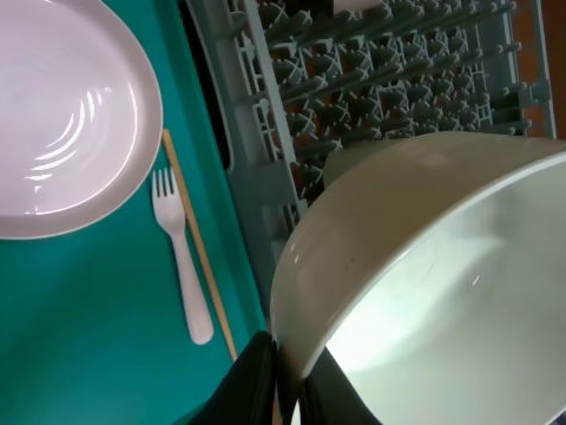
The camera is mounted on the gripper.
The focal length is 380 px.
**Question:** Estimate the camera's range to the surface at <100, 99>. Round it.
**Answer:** 30cm

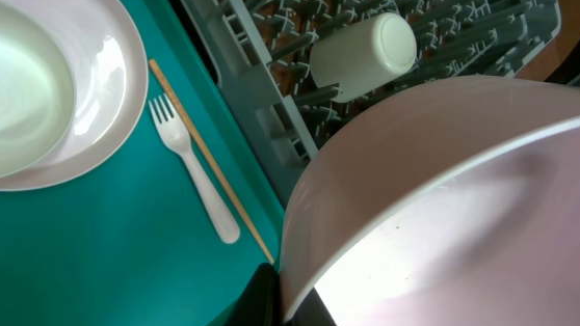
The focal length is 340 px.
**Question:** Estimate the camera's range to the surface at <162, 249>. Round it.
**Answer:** 31cm

